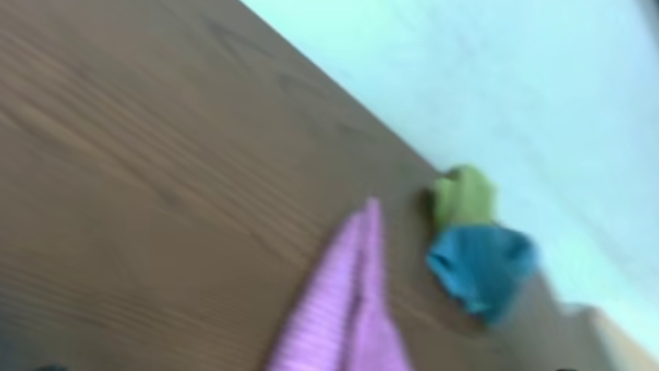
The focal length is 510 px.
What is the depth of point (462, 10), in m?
0.65
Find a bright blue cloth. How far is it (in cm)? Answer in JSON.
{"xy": [482, 254], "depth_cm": 63.3}
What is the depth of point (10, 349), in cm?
21.0
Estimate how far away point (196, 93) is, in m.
0.42
